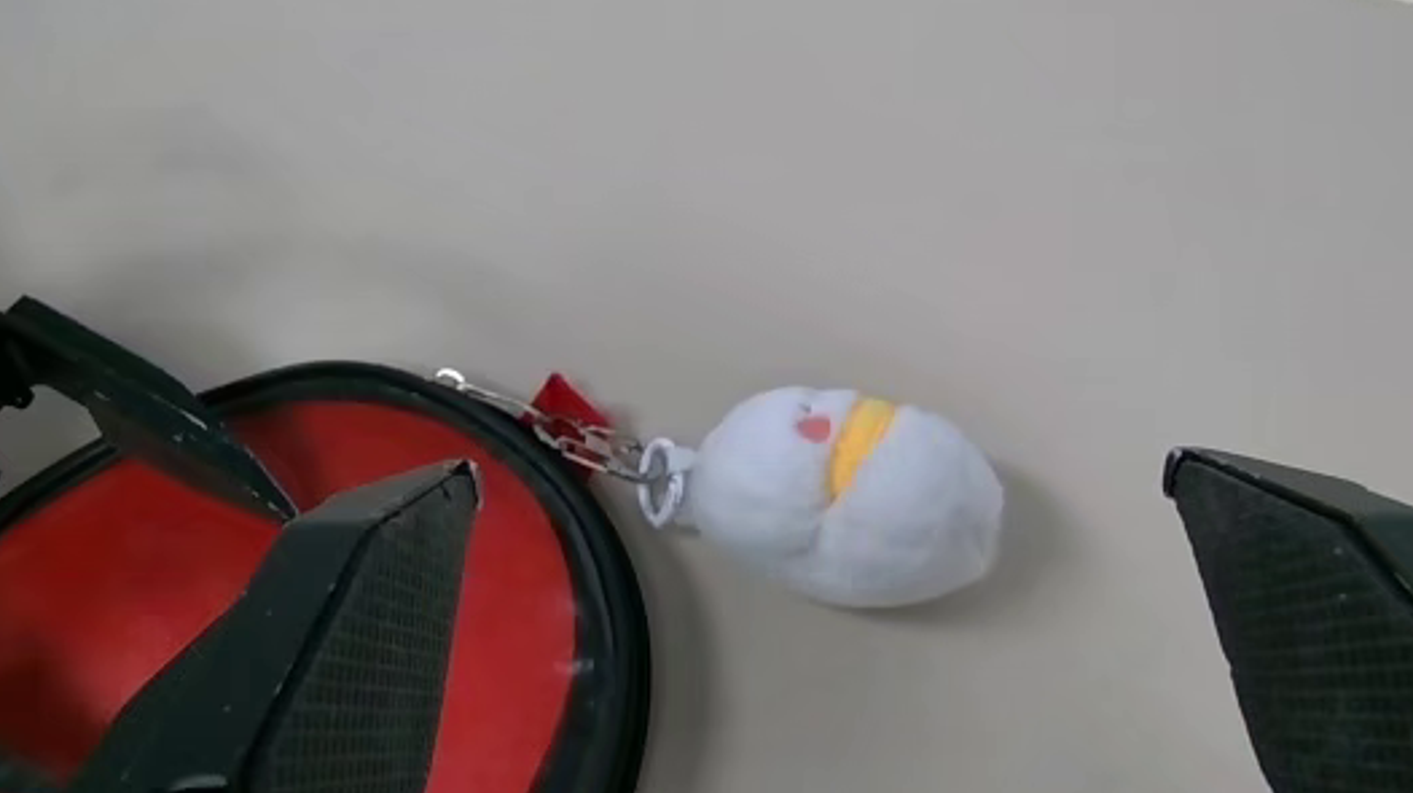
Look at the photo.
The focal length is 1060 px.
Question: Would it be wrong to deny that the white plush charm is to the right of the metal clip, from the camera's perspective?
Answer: yes

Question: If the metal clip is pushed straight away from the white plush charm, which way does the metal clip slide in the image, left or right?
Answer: left

